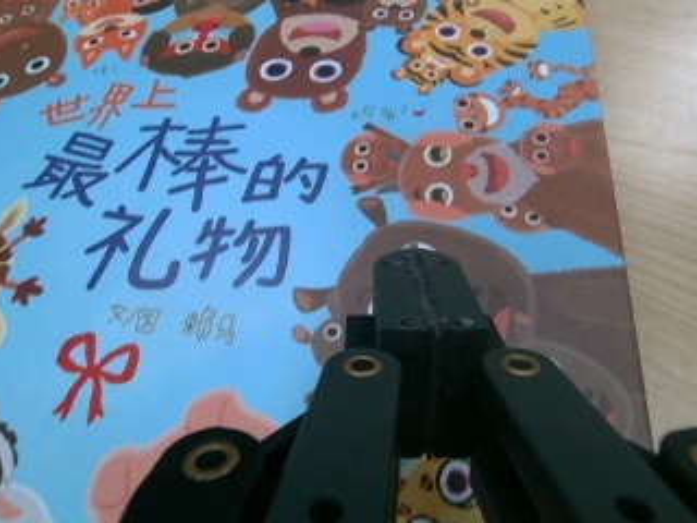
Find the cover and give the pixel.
[184, 186]
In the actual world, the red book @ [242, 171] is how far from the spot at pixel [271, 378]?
can't see any red book
